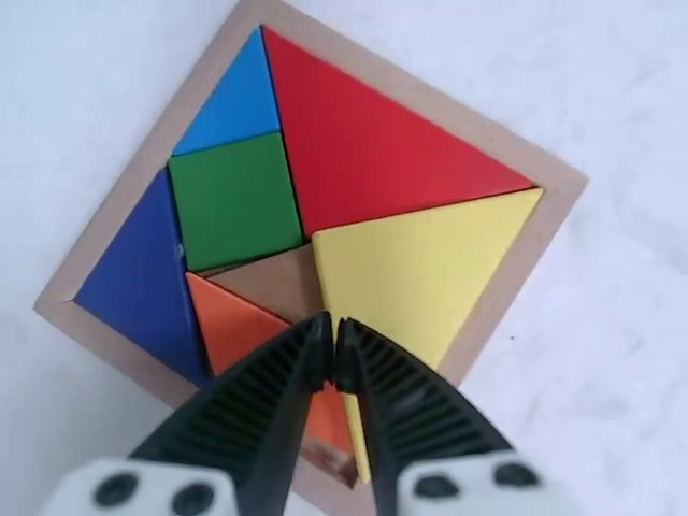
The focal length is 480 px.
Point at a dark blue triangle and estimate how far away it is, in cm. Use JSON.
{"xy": [134, 270], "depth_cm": 15.1}
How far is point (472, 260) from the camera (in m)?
0.14
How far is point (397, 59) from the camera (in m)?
0.15
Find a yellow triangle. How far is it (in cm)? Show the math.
Location: (419, 274)
Edges: (425, 209), (451, 340)
Span in pixels = √((451 − 425)² + (340 − 209)²) = 134 px
True span ≈ 4.0 cm
Distance = focal length × true span ÷ span in pixels = 480 × 4.0 ÷ 134 = 14.3 cm
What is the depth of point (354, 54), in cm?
15.4
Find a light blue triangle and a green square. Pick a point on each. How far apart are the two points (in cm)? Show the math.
Light blue triangle: at (231, 108), depth ≈ 15.3 cm
Green square: at (231, 198), depth ≈ 15.1 cm
Difference in the image plane ≈ 2.9 cm
Depth difference = 15.3 − 15.1 = 0.2 cm
Total distance = √(difference in the image plane² + depth difference²) = √(2.9² + 0.2²) = 2.9 cm
